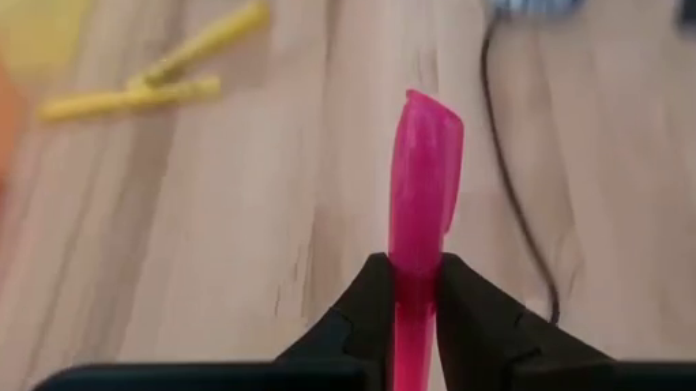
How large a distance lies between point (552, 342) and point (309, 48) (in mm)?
352

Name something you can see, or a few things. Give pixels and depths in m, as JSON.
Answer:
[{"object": "pink marker", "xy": [422, 198], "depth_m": 0.086}]

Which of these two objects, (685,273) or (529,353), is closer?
(529,353)

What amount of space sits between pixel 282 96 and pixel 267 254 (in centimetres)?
13.1

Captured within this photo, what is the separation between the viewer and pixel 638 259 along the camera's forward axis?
292 millimetres

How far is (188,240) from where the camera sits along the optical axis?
1.001 ft

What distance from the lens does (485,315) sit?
2.78 inches

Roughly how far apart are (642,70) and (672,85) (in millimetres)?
27

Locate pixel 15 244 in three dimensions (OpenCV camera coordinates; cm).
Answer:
(-22.1, 3.3, 30.6)

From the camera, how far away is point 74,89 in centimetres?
36.1

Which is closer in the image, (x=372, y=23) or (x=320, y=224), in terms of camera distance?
(x=320, y=224)

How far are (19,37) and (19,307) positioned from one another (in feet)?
0.763

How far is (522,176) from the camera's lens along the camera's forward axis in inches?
12.63

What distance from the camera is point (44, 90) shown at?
1.181ft

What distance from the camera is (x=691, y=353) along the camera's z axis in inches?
10.42

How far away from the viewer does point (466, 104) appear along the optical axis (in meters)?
0.349

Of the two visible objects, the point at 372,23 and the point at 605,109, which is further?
the point at 372,23

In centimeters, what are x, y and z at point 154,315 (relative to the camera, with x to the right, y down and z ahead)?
(-12.1, 7.6, 28.4)
